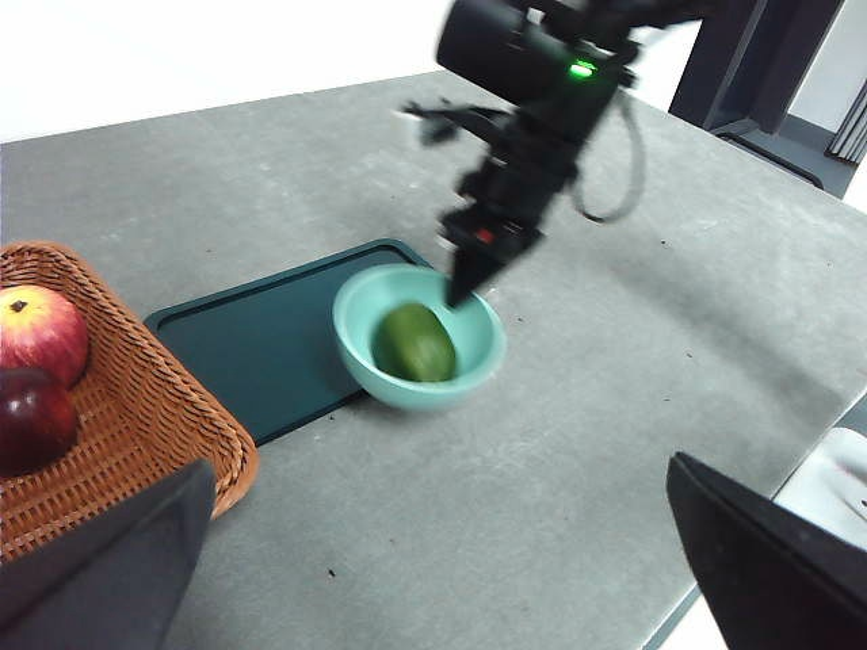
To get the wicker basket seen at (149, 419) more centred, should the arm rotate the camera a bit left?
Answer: Yes
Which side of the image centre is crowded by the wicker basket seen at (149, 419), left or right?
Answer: Left
